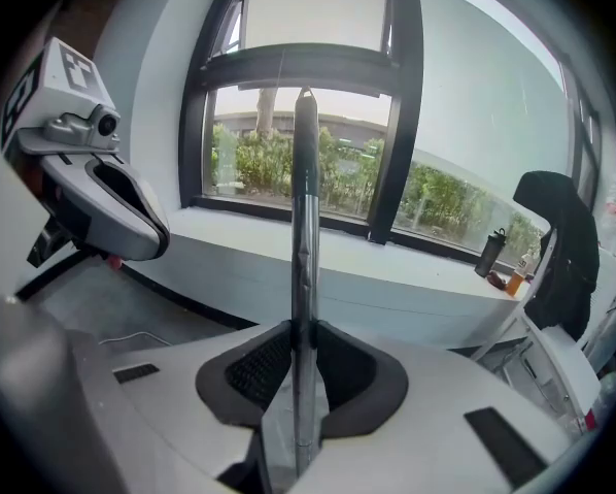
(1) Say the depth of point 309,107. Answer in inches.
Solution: Roughly 4.3 in
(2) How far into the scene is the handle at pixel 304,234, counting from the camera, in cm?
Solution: Roughly 10.6 cm
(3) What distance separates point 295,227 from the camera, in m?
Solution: Roughly 0.108 m
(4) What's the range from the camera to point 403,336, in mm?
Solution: Roughly 447 mm
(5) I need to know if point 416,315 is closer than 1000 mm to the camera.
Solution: Yes
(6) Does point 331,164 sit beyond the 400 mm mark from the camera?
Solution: Yes
